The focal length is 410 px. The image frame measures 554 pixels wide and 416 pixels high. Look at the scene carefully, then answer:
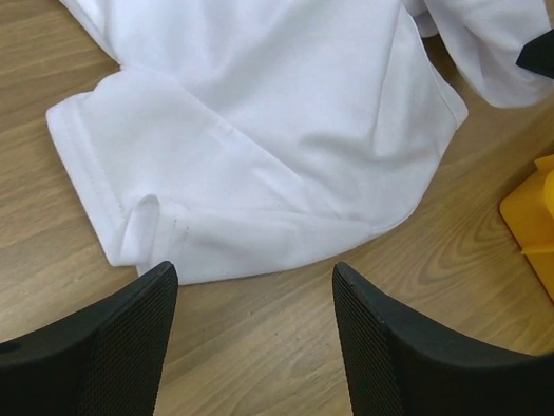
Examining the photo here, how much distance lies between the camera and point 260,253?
0.231m

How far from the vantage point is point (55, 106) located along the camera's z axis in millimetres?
206

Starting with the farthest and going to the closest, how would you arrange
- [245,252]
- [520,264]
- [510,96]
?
[520,264] → [510,96] → [245,252]

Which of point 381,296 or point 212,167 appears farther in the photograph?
point 212,167

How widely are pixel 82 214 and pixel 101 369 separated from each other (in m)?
0.156

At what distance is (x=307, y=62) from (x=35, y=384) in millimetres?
224

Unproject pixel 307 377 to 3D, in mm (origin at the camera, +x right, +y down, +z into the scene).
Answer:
(18, 102, 247)

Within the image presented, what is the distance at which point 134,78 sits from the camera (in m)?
0.219

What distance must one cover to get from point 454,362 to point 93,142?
0.199m

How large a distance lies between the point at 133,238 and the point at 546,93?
258 mm

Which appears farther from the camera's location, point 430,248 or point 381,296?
point 430,248

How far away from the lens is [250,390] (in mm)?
234

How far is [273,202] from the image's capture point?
0.791 ft

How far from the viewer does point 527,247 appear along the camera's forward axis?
0.307 metres

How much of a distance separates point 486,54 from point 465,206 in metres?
0.107

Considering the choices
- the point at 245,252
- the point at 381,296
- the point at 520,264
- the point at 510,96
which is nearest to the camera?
the point at 381,296

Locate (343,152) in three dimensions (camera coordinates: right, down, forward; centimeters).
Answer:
(4.1, -3.4, 25.9)

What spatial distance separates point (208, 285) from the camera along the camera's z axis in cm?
23.6

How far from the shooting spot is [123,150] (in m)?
0.215

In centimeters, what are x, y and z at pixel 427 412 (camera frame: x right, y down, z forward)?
(2.2, 2.9, 5.8)

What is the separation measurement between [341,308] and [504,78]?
0.215 meters

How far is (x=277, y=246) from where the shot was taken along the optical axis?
233 mm

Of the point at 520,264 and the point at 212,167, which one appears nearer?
the point at 212,167
